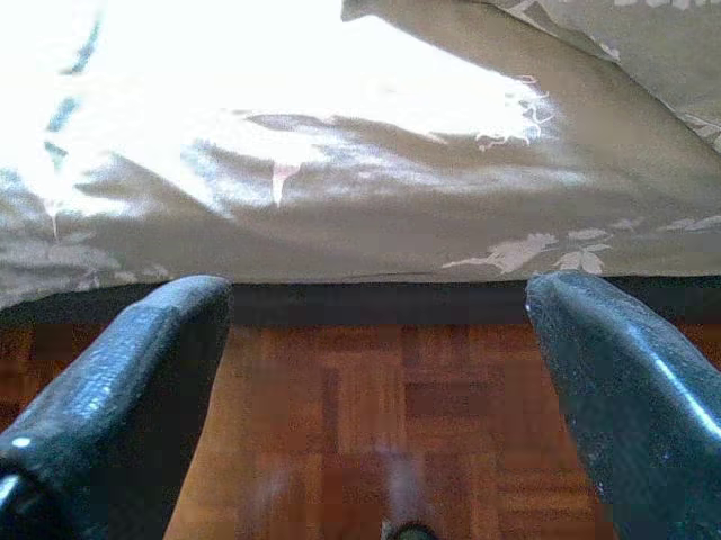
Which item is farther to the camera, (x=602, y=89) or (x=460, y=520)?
(x=460, y=520)

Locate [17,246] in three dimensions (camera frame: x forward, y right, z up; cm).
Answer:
(33.1, -25.7, 1.2)

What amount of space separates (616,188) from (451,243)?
115 mm

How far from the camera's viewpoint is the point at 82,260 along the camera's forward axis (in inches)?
14.10

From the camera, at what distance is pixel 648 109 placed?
256mm

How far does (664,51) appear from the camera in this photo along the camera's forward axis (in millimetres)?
246

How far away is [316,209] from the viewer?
0.30 m

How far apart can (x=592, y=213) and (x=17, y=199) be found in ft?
1.26

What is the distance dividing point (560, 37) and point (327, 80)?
0.13 metres

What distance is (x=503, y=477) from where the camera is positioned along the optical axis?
2.181 ft

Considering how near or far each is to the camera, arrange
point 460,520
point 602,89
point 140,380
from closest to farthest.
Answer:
point 140,380 < point 602,89 < point 460,520

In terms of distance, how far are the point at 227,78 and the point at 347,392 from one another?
0.53m

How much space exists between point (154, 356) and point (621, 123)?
0.917 ft

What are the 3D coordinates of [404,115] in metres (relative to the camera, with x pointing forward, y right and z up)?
(0.261, 0.025, 0.086)

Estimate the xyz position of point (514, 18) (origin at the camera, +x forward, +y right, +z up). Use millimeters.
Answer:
(258, 88, 141)

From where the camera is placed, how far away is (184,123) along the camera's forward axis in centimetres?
27.1

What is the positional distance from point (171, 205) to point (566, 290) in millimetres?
268

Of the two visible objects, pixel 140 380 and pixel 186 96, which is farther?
pixel 186 96

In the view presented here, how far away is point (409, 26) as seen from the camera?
26.1 cm

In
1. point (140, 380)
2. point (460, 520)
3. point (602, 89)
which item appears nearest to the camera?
point (140, 380)

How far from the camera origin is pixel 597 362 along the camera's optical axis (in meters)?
0.07

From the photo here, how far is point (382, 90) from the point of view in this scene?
0.850ft

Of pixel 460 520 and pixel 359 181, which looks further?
pixel 460 520
